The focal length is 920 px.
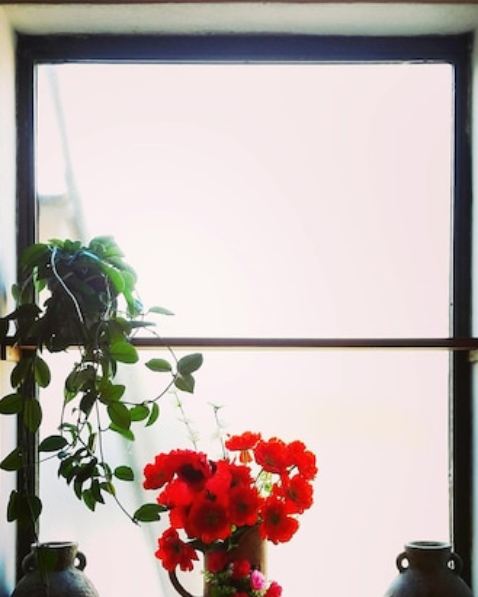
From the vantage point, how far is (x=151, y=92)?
216 cm

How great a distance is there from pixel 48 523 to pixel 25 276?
1.87 ft

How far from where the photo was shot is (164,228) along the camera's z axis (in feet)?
7.00

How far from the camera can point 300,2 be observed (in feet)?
6.51

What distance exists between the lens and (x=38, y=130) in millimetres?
2149

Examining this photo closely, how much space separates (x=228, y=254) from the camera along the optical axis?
2.13m

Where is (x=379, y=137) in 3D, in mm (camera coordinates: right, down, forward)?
(326, -372, 2147)

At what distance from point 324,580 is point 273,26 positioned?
127 cm

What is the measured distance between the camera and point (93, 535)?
2.10 metres

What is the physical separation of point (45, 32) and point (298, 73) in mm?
586

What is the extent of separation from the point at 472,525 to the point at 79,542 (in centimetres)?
90

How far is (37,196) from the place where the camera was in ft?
7.01

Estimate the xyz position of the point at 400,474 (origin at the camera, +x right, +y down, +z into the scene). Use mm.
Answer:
(373, 407, 2115)

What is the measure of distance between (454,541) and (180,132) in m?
1.13

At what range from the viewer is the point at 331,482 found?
211 centimetres

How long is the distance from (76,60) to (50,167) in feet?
0.83

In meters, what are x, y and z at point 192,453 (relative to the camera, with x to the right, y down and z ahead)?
(-0.10, 0.32, 1.90)

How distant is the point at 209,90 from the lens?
2.16 meters
